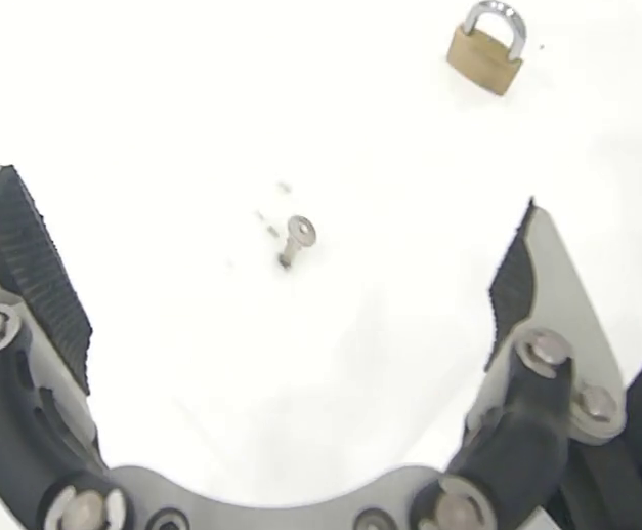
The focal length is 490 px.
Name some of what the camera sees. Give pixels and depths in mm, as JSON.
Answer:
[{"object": "key", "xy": [294, 238], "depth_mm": 290}, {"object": "padlock", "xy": [488, 51], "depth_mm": 281}]

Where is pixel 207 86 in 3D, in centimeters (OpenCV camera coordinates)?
(-7.8, -12.2, 32.2)

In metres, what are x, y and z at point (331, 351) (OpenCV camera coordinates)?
(0.005, 0.047, 0.282)

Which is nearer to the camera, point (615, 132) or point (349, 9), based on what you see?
point (615, 132)

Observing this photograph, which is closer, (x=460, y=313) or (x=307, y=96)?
(x=460, y=313)

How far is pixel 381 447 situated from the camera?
0.271 m

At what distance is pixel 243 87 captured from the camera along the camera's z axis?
12.59 inches

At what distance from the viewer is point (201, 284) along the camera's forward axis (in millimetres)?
292

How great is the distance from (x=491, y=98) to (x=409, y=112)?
0.178 ft

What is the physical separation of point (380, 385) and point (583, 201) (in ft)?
0.527

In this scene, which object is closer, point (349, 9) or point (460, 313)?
point (460, 313)

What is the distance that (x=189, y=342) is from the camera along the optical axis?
0.936 ft

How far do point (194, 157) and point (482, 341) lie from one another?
0.206m

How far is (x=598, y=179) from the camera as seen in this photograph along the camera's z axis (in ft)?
0.969

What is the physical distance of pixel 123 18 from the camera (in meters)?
0.338

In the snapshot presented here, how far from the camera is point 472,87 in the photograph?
0.312m

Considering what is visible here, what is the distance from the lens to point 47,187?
31.1 centimetres

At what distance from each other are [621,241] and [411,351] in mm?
137
